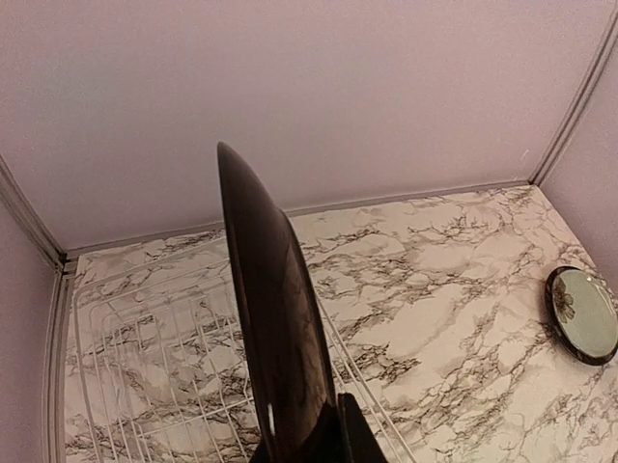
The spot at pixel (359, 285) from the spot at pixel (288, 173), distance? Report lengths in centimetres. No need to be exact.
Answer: 23 cm
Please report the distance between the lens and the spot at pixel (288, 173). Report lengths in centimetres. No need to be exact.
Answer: 56 cm
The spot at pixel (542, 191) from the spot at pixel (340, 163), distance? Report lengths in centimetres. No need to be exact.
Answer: 62 cm
